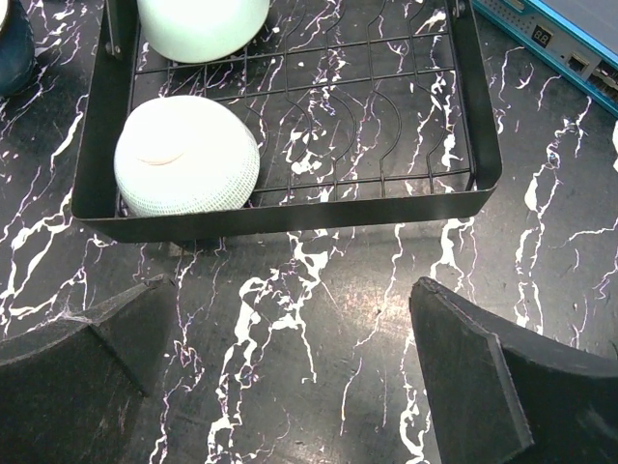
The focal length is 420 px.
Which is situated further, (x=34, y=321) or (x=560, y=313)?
(x=34, y=321)

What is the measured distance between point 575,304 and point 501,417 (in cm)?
26.0

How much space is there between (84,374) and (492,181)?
0.836ft

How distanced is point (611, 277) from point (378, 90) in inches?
9.08

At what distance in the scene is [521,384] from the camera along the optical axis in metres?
0.072

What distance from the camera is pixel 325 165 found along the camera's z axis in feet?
1.145

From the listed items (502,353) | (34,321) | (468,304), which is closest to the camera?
(502,353)

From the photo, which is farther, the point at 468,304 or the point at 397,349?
the point at 397,349

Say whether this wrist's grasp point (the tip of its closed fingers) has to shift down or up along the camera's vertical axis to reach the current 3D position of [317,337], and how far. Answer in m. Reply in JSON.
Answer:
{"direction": "down", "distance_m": 0.059}

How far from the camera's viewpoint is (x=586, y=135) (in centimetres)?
32.7

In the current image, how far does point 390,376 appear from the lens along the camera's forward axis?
0.961ft

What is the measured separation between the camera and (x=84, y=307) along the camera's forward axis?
339 millimetres

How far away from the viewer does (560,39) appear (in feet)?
1.068

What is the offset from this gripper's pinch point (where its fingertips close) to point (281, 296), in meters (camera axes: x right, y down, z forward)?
(-0.014, 0.030, 0.171)

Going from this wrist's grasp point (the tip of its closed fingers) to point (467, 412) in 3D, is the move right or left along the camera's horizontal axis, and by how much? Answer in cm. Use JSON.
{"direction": "right", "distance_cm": 4.4}

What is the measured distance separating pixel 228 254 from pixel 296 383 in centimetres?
11.2

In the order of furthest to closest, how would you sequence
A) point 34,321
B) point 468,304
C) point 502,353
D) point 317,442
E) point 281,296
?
1. point 34,321
2. point 281,296
3. point 317,442
4. point 468,304
5. point 502,353

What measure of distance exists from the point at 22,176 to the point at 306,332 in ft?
0.990

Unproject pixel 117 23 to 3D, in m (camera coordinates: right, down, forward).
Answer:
(-0.157, -0.170, 0.342)

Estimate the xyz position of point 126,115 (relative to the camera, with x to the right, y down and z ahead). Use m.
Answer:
(-0.154, -0.098, 0.355)

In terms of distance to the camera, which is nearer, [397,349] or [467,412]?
[467,412]

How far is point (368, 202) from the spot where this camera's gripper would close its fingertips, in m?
0.130

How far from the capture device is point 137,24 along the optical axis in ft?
1.257

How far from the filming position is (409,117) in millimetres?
352

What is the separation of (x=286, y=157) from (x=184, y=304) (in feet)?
0.481

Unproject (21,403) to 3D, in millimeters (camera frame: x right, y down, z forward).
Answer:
(-49, 29, 70)

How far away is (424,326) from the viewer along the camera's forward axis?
13.1cm
